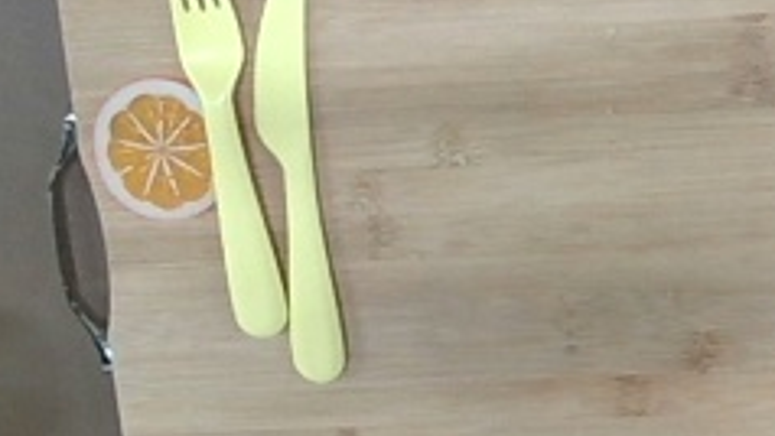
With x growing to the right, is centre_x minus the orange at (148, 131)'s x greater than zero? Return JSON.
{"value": "yes"}
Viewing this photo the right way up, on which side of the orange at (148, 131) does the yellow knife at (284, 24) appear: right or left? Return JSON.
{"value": "right"}
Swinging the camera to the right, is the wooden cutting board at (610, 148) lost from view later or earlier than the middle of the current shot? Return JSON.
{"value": "later"}
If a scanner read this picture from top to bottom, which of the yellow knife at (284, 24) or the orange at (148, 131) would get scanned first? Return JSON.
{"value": "the yellow knife"}
